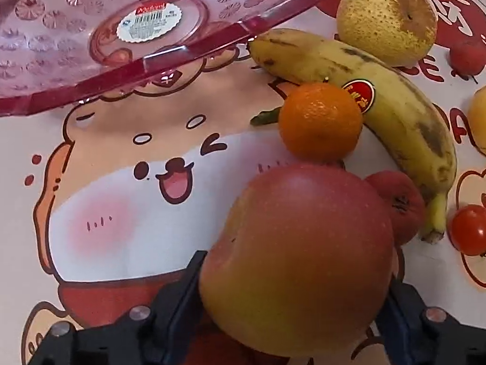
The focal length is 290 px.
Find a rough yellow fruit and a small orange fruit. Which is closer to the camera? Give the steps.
Rough yellow fruit: pixel (384, 16), depth ≈ 14.4 cm
Small orange fruit: pixel (318, 118), depth ≈ 12.3 cm
Comparison: 12.3 < 14.4
Closer: small orange fruit
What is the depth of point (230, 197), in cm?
13.8
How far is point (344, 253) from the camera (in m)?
0.07
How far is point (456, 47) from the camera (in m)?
0.19
